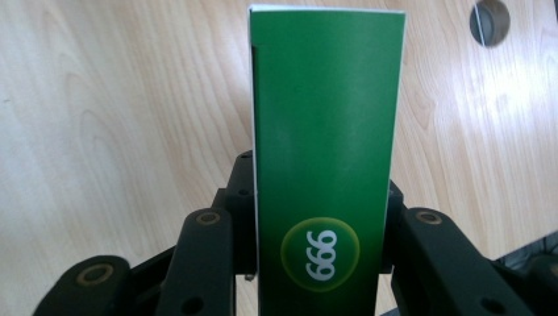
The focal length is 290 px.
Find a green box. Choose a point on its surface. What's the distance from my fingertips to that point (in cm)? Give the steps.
Where the fingertips would meet: pixel (301, 174), depth ≈ 11.2 cm
Green box: pixel (328, 50), depth ≈ 5.8 cm
Forward = object depth - fingertip depth = 5.8 - 11.2 = -5.4 cm
Right of the fingertips ≈ 0.1 cm
Down from the fingertips ≈ -2.8 cm
Distance = √(forward² + right² + down²) = √((-5.4)² + 0.1² + (-2.8)²) = 6.1 cm
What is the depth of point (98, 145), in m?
0.226
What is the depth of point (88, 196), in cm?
22.7
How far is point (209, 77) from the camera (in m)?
0.238
